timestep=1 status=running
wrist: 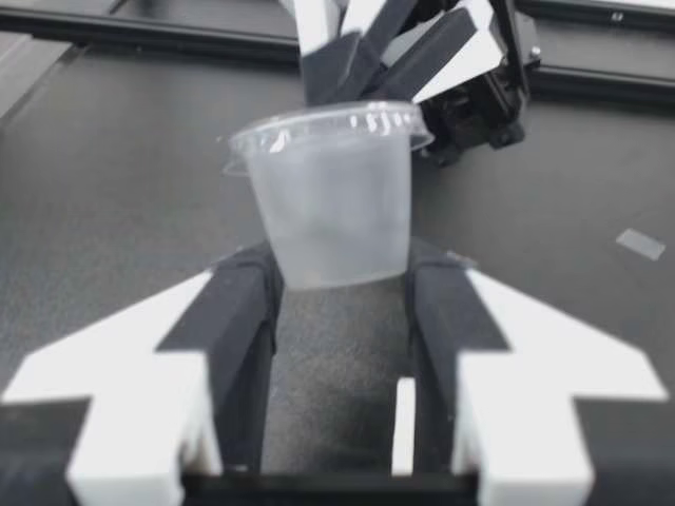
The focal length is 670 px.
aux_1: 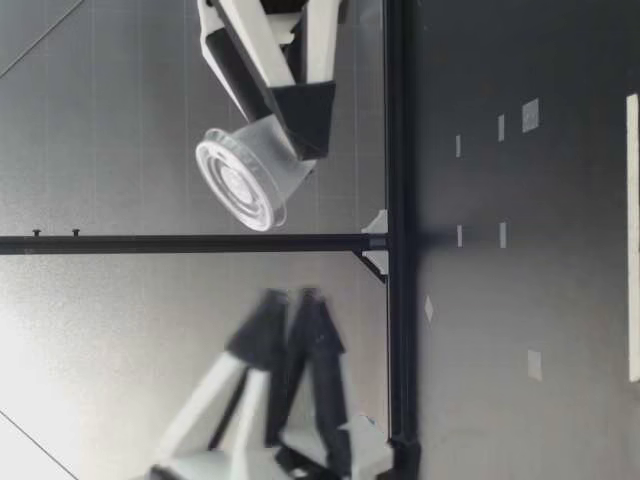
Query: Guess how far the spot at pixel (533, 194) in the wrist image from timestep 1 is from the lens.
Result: about 481 millimeters
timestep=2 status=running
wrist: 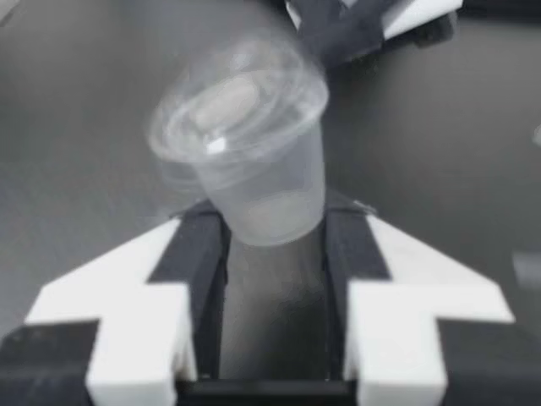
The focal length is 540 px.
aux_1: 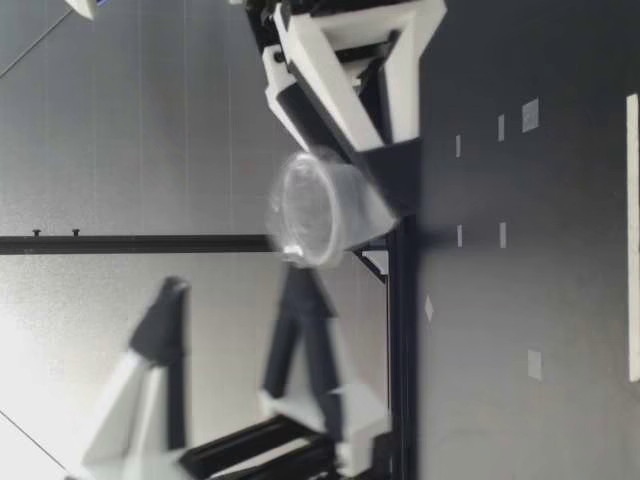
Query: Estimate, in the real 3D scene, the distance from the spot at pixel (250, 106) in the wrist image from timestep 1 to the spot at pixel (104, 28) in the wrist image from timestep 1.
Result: about 191 millimeters
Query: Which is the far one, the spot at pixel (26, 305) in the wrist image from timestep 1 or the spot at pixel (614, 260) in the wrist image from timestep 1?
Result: the spot at pixel (614, 260) in the wrist image from timestep 1
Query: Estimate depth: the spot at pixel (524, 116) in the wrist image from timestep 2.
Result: about 404 millimeters
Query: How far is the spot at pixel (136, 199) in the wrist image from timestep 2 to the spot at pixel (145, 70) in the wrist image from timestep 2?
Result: about 138 millimeters
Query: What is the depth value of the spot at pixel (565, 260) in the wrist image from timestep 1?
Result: about 427 millimeters
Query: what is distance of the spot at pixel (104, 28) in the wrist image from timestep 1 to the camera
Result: about 629 millimeters
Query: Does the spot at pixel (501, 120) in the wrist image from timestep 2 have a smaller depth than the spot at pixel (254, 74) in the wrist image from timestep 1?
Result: yes
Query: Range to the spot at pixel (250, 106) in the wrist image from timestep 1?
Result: about 548 millimeters
